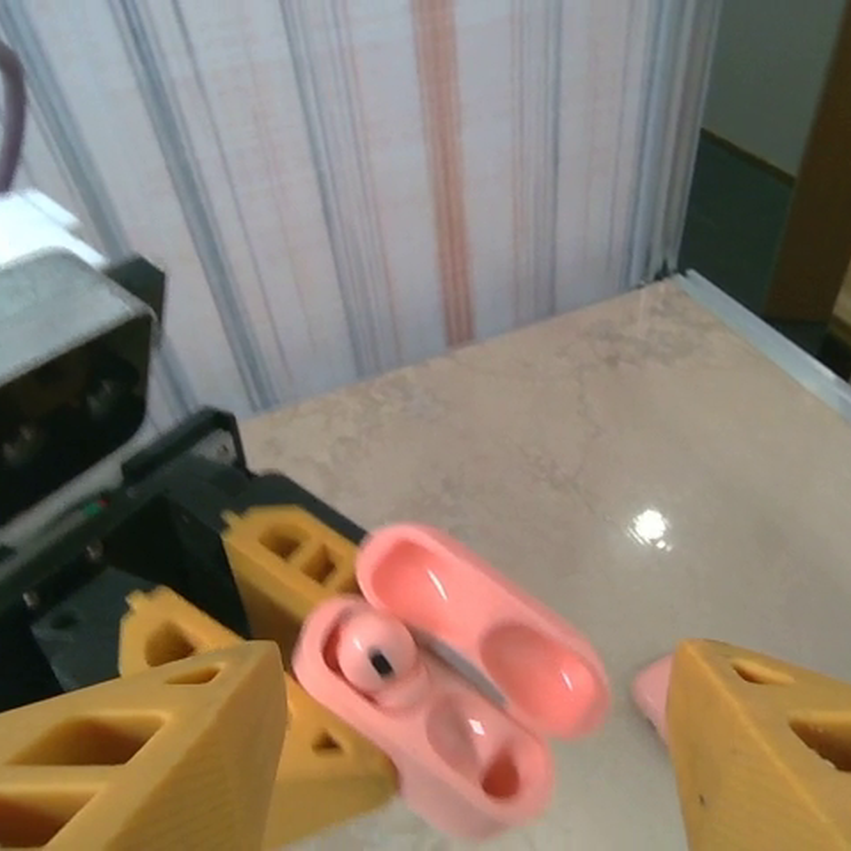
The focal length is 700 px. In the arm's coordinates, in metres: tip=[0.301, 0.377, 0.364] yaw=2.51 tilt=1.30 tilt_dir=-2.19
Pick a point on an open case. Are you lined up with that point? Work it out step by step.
Open case: at (460, 710)
Spot straight below the gripper: (487, 826)
Offset right in the image ≈ -0.005 m
Offset up in the image ≈ 0.020 m
Image right, in the arm's axes = (cos(yaw), sin(yaw)) = (cos(2.51), sin(2.51)) = (-0.807, 0.590)
Image up, in the arm's axes = (-sin(yaw), cos(yaw)) = (-0.590, -0.807)
Move = offset right * image right + offset up * image up = -0.005 * (-0.807, 0.590) + 0.020 * (-0.590, -0.807) = (-0.008, -0.019) m
Target = tip + move = (0.301, 0.377) + (-0.008, -0.019) = (0.293, 0.358) m
Distance to move = sqrt((-0.008)^2 + (-0.019)^2) = 0.021 m
Lined up (within 0.02 m)? 0.021 >= 0.02, so no
